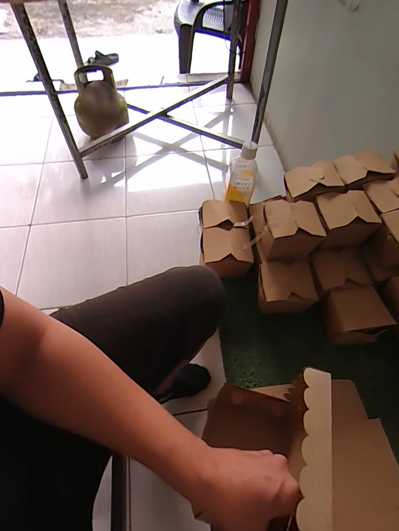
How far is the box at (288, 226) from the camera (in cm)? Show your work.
Edges: (254, 232), (325, 232)
True size ≈ 13.6 cm
Size in the image = 325 - 254 = 71 px
Focal length ≈ 300 px
Depth = focal length · true size / size in the image = 300 · 13.6 / 71 = 57.5 cm
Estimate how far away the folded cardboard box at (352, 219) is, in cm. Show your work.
Edges: (321, 219), (380, 219)
True size ≈ 11.4 cm
Size in the image = 380 - 321 = 59 px
Depth = focal length · true size / size in the image = 300 · 11.4 / 59 = 58.0 cm
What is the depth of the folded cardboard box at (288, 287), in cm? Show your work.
Edges: (257, 295), (318, 296)
True size ≈ 11.8 cm
Size in the image = √((318 - 257)² + (296 - 295)²) = 61 px
Depth = focal length · true size / size in the image = 300 · 11.8 / 61 = 58.0 cm
